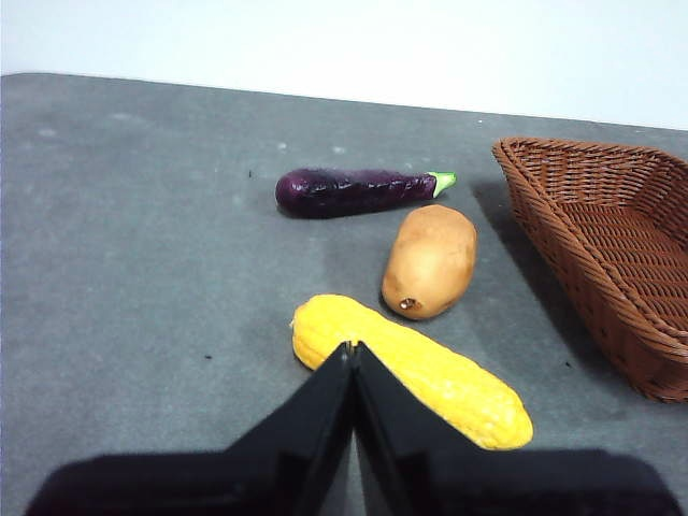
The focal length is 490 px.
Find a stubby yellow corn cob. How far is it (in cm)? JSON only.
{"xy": [464, 392], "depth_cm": 22.8}
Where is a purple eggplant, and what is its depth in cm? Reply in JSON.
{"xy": [306, 192], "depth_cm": 39.5}
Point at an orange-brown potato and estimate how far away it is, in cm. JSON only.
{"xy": [428, 273], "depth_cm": 29.3}
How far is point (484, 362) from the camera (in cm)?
29.9
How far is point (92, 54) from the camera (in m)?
0.66
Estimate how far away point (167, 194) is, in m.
0.42
